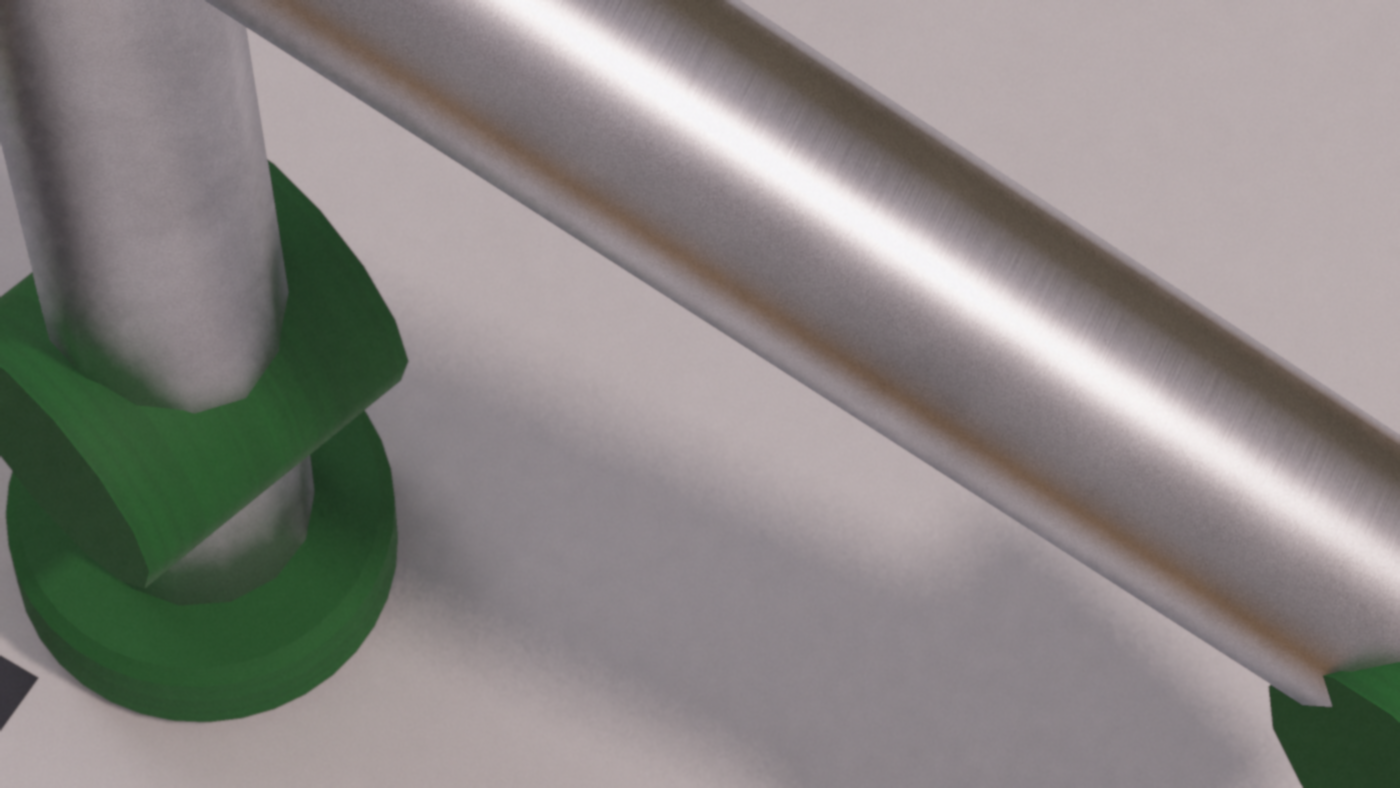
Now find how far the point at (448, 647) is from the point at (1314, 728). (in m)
~0.36 m
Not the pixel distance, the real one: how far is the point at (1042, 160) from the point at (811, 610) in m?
~0.17 m
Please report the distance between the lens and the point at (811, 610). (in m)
~1.57 m
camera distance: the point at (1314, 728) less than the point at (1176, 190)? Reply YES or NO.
YES
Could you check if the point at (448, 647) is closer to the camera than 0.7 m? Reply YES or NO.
NO
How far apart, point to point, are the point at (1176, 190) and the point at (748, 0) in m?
~0.14 m
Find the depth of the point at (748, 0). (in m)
~1.65 m
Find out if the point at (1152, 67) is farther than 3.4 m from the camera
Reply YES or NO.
NO
